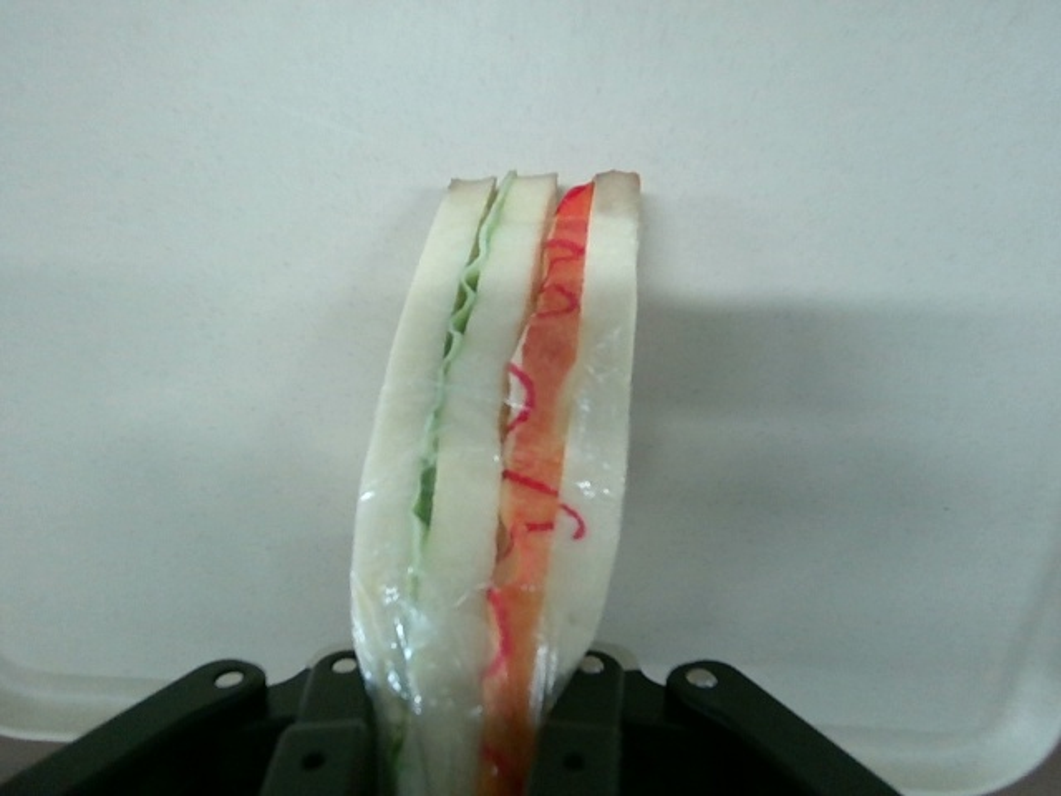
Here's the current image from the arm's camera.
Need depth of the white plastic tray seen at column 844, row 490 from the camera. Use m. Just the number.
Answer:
0.186
